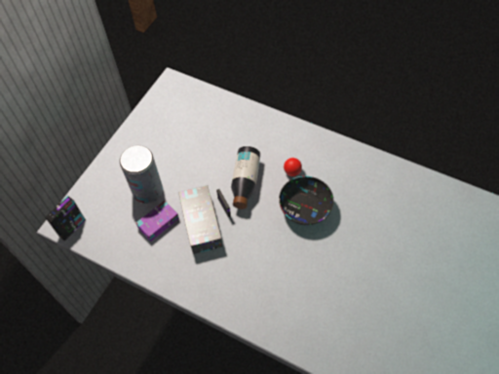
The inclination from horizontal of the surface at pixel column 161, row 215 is 0 degrees.
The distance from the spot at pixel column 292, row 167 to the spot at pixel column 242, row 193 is 12 centimeters.
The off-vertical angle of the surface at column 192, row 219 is 90 degrees.
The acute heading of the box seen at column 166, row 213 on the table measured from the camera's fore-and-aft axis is 49 degrees.
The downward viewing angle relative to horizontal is 59 degrees.
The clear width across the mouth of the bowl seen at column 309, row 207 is 11 centimeters.
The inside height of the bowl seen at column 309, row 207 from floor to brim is 3 centimeters.
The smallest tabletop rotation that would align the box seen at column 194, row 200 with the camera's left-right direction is 75 degrees.
